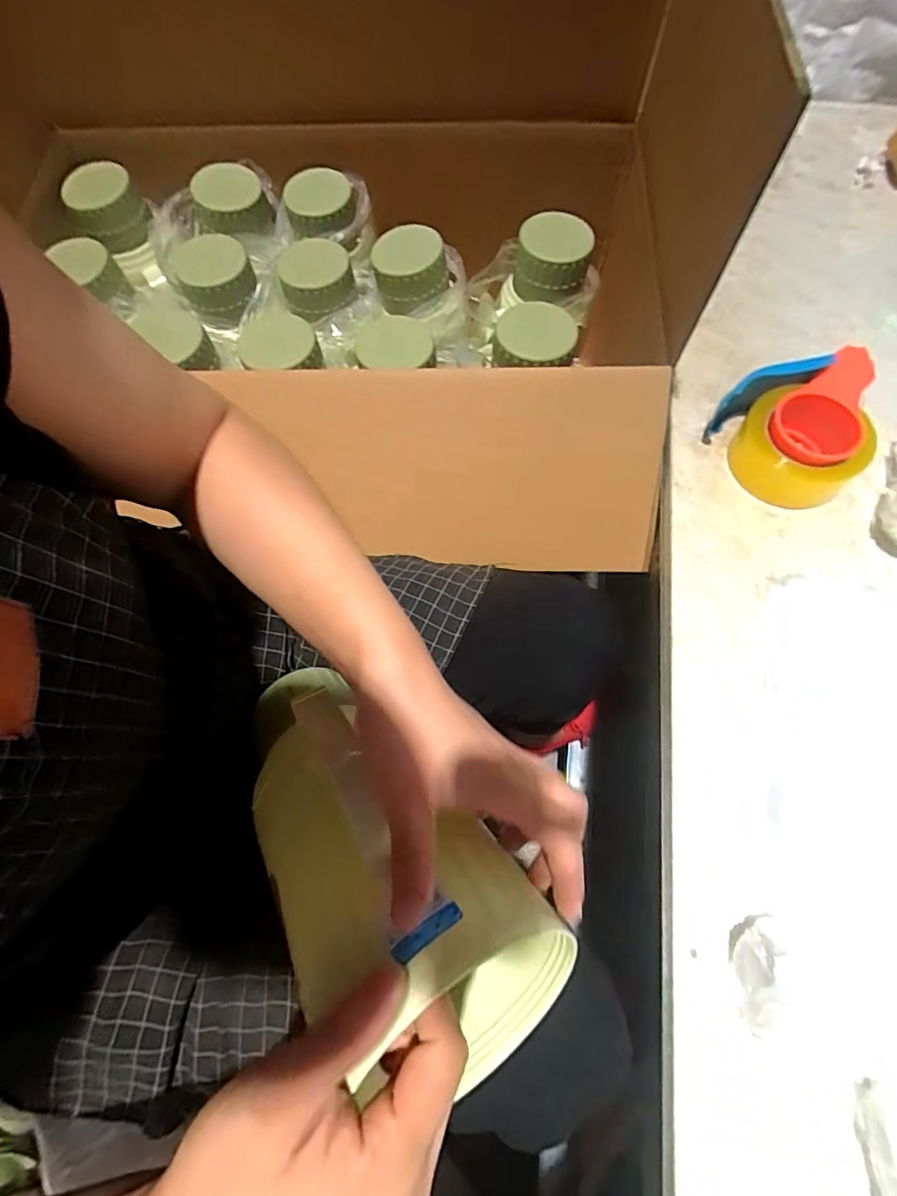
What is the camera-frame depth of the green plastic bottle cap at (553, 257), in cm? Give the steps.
Edge pixels: (555, 211), (555, 304)
Physical span across the line of sight: about 11.6 cm
Span in pixels = 304 - 211 = 93 px
Focal length: about 510 px
Distance from the camera = focal length * physical span / span in pixels = 510 * 11.6 / 93 = 63.6 cm
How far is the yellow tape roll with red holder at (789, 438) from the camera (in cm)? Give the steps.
Edge pixels: (702, 437), (877, 437)
Physical span across the line of sight: about 17.0 cm
Span in pixels = 877 - 702 = 175 px
Distance from the camera = focal length * physical span / span in pixels = 510 * 17.0 / 175 = 49.5 cm
